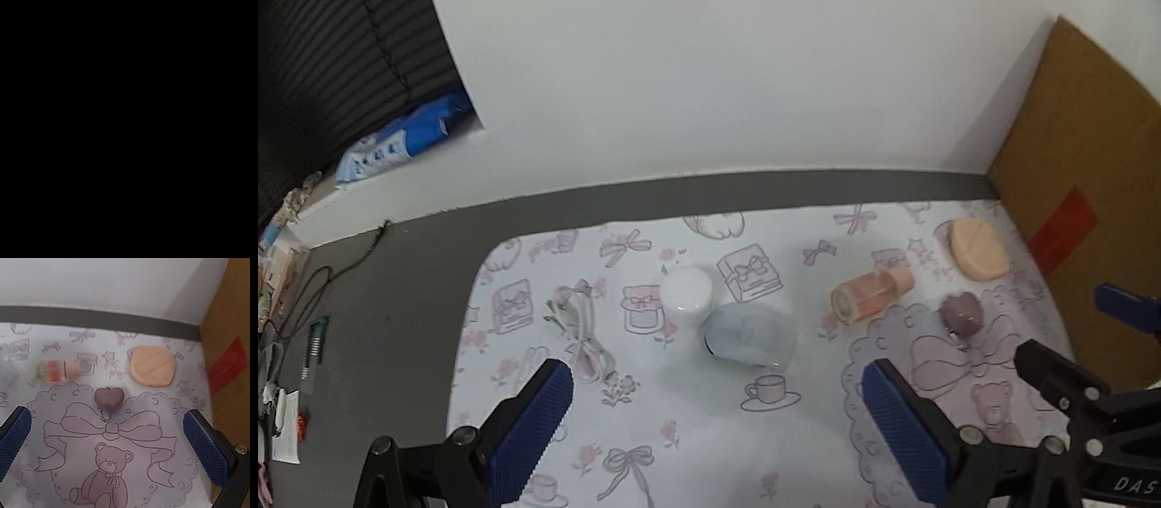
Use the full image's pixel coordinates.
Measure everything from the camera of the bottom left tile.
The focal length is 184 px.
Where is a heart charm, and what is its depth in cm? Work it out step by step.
Position in the image: (109, 398)
Endpoints: (95, 401), (124, 400)
Span in the image = sqrt((124 - 95)^2 + (401 - 400)^2) = 29 px
True span ≈ 3.4 cm
Distance = focal length * true span / span in the image = 184 * 3.4 / 29 = 21.6 cm
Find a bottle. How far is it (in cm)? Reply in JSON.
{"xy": [58, 371], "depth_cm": 22.7}
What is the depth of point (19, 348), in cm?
27.1
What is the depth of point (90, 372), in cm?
25.0
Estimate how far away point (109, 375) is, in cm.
24.7
